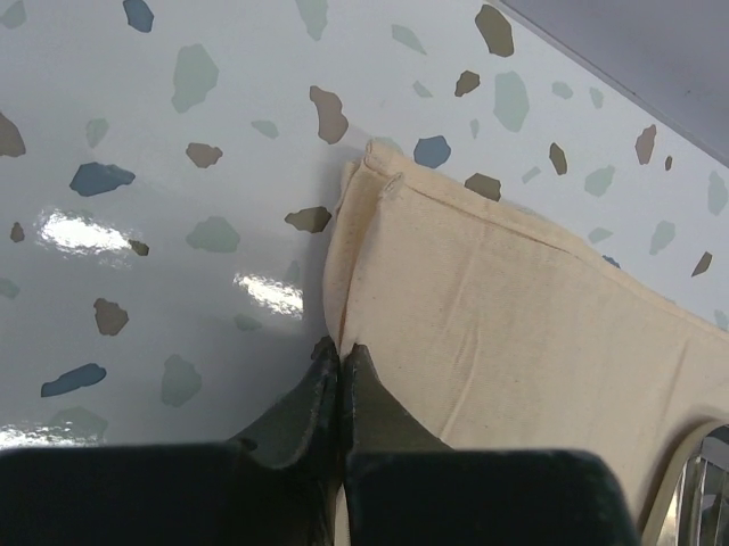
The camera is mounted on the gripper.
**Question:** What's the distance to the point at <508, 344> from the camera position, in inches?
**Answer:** around 6.9 in

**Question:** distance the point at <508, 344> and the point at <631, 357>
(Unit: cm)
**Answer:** around 7.2 cm

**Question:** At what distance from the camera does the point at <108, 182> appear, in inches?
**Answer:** around 5.0 in

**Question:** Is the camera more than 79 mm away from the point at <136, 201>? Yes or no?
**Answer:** yes

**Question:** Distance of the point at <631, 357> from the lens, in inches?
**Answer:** around 8.0 in

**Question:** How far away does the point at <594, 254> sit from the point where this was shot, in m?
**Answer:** around 0.195 m

